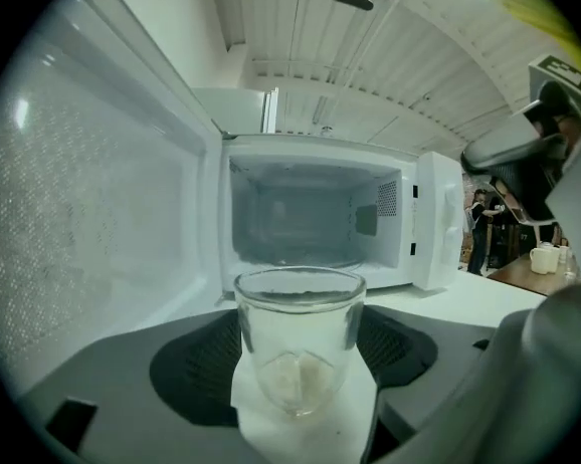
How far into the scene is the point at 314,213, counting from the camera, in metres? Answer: 0.484 m.
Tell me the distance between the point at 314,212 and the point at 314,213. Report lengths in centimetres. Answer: 0.3 cm.
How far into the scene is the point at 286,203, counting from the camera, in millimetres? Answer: 479 mm.
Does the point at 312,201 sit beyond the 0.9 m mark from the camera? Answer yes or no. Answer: No.
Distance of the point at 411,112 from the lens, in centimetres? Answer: 175.8 cm.
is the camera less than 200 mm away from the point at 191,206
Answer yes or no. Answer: Yes.
